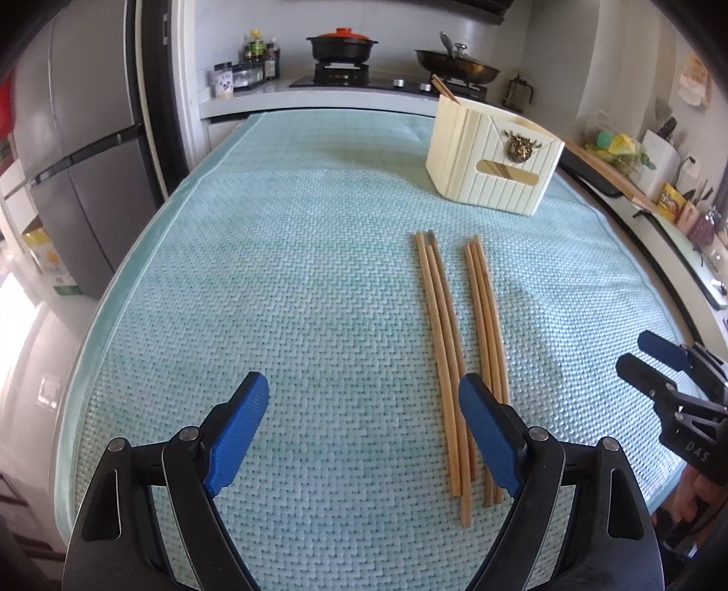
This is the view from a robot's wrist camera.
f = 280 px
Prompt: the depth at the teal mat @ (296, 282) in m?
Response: 0.221 m

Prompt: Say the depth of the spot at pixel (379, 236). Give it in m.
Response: 0.267 m

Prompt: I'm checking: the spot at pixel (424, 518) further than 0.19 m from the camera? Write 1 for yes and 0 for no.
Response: 0

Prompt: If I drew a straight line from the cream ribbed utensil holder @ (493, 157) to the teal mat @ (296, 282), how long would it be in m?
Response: 0.265 m

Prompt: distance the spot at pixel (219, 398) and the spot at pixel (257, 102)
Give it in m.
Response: 0.743 m

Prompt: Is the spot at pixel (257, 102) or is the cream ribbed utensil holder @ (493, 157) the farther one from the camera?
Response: the spot at pixel (257, 102)

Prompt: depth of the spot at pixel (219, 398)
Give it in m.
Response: 0.152 m

